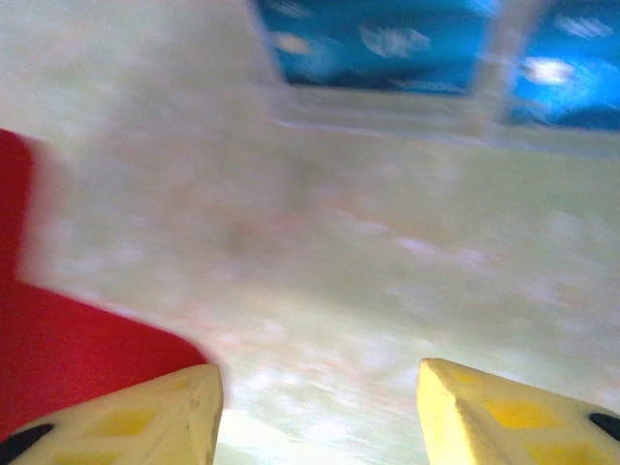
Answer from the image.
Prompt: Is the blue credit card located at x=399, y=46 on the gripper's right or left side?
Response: right

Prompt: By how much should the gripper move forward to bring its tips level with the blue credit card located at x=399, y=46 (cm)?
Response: Around 9.2cm forward.

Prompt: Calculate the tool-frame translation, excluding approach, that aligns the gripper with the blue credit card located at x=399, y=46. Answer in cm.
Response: Move the gripper 3.2cm right and 7.7cm up.

